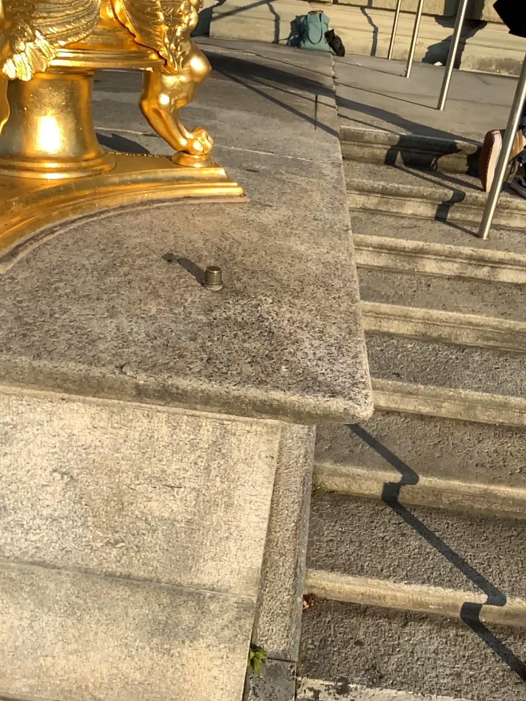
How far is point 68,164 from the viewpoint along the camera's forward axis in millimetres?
1414

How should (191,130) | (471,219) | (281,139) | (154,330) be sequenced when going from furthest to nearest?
(471,219) > (281,139) > (191,130) > (154,330)

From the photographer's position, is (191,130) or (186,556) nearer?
(186,556)

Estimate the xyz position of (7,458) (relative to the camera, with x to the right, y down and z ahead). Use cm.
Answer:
(-45, 19, 116)

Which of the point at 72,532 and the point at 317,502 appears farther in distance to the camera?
the point at 317,502

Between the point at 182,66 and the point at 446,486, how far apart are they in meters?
1.40

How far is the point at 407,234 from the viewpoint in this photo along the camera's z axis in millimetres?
2700

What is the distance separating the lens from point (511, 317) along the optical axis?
2.43m

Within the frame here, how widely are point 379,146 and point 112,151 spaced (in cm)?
173

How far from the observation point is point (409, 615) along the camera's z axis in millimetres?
1840

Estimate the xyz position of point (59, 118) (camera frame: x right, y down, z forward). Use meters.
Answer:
(-0.43, -0.49, 1.37)

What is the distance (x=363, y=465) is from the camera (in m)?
2.05

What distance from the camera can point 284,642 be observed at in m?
1.65

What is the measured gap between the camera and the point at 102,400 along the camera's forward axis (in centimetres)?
105

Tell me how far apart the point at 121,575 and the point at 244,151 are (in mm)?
1376

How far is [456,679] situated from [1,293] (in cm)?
144

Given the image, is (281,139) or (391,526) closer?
(391,526)

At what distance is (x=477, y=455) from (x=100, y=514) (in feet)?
4.36

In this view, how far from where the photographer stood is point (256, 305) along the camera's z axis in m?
1.11

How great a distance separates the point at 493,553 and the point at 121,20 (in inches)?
65.6

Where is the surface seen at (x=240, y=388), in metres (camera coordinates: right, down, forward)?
(-0.03, 0.05, 0.91)

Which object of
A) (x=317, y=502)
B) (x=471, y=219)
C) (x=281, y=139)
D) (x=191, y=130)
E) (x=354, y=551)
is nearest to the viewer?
(x=191, y=130)

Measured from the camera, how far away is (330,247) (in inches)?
55.8
